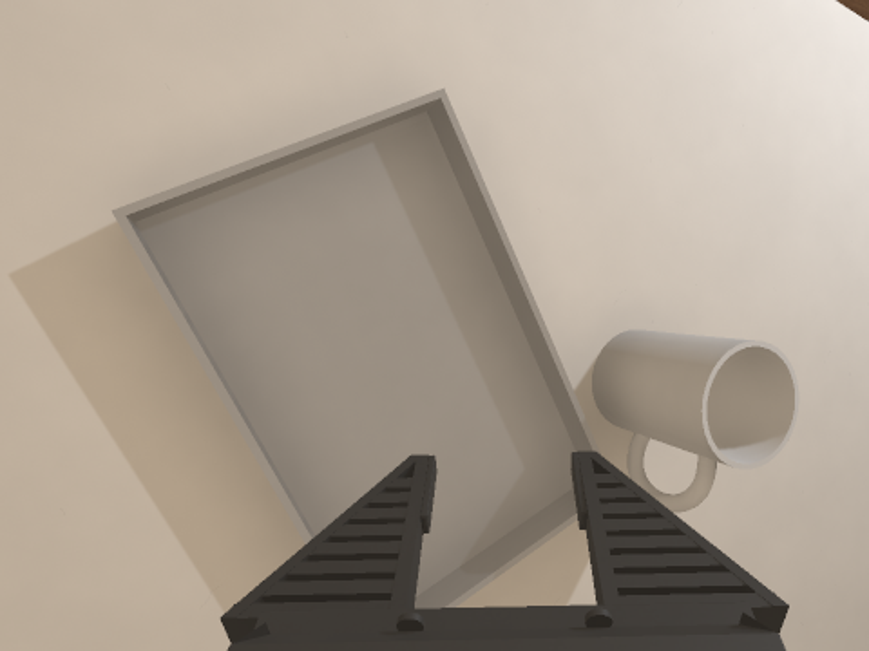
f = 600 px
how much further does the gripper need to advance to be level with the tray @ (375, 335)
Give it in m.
0.162
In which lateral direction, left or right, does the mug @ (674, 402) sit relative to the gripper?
right
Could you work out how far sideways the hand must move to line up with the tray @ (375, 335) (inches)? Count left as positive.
2.7
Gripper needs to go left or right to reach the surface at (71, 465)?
left
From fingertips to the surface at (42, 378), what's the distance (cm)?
23.7
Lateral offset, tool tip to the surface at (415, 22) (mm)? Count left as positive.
47
